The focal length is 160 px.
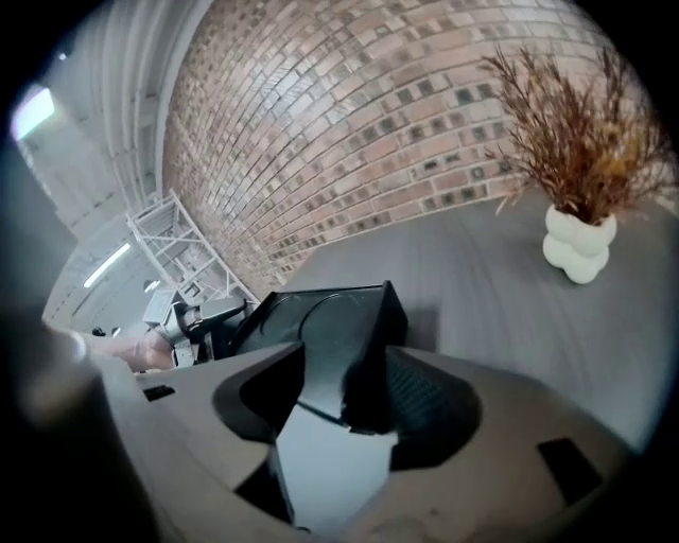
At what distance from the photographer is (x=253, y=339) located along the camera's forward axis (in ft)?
0.565

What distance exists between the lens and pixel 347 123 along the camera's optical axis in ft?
1.425

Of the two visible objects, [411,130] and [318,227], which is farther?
[318,227]

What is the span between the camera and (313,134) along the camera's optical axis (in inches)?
19.59

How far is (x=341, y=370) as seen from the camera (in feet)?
0.408

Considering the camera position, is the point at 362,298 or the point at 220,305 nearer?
the point at 362,298

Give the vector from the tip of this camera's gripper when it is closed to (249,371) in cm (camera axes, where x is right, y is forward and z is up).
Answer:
(-3.3, -4.9, 0.7)

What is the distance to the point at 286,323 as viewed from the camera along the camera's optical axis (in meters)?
0.178

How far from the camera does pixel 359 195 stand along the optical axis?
1.965 feet

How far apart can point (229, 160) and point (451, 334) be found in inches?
46.85

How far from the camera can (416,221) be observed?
436 millimetres

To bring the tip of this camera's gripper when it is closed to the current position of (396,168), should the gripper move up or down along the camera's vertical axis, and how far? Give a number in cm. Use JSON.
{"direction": "up", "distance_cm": 39.4}

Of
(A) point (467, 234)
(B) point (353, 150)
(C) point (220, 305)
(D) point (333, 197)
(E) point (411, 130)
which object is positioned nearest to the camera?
(C) point (220, 305)

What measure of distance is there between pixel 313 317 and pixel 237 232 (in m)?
1.310

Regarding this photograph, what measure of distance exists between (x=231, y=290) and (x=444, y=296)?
2.174 metres

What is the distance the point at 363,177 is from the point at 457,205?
352 mm

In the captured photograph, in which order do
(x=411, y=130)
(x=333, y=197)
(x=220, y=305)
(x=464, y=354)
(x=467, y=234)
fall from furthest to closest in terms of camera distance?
(x=333, y=197), (x=411, y=130), (x=467, y=234), (x=220, y=305), (x=464, y=354)

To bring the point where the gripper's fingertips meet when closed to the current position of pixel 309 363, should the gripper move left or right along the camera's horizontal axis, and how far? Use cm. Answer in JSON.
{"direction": "left", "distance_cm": 2.5}

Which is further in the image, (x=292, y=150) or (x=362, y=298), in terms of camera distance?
(x=292, y=150)

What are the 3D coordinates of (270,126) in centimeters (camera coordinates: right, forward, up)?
(-30.6, 52.3, 61.1)

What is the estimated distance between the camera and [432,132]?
0.356 meters

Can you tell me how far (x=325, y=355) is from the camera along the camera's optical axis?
143 millimetres

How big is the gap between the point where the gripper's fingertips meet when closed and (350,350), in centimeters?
3.8

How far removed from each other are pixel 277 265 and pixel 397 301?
1.165m

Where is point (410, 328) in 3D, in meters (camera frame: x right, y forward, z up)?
(0.092, 0.196, -0.080)

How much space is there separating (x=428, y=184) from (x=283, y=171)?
610mm

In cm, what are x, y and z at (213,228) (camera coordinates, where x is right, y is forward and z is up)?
(-125.7, 131.8, 39.2)
